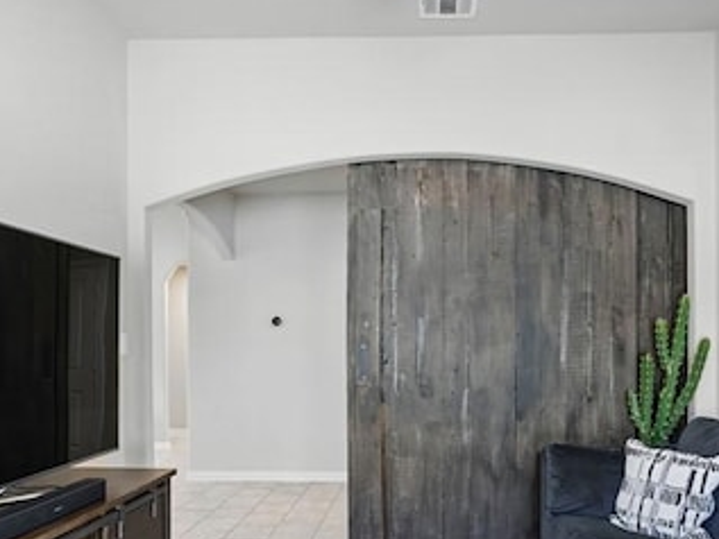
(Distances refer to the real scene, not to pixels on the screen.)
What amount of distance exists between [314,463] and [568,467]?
328 centimetres

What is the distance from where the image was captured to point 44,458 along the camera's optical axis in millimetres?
2180

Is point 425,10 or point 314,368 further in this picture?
point 314,368

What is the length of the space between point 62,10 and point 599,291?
118 inches

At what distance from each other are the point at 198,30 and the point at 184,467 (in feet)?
14.1

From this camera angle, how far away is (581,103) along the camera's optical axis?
12.0 ft

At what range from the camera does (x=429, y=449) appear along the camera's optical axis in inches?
143

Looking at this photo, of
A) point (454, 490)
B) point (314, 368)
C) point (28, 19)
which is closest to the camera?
point (28, 19)

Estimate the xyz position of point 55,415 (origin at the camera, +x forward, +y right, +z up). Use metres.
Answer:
(2.25, -1.01, -0.50)

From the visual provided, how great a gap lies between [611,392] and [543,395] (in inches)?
15.2

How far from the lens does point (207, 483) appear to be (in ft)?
19.0

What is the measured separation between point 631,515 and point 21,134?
2.99 metres

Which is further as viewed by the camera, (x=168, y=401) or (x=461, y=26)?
(x=168, y=401)

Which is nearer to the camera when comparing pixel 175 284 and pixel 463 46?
pixel 463 46

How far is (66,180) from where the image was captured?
3.19 meters

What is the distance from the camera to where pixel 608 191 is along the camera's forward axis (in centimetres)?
372

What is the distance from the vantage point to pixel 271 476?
5868 millimetres

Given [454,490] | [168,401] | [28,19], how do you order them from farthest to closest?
1. [168,401]
2. [454,490]
3. [28,19]

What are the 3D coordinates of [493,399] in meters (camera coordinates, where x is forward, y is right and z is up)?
(3.62, 0.76, -0.75)

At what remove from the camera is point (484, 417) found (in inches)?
142

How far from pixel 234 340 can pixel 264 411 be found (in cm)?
70

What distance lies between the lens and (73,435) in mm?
2349

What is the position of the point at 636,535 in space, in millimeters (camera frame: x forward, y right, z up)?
(2544, 1155, -1112)
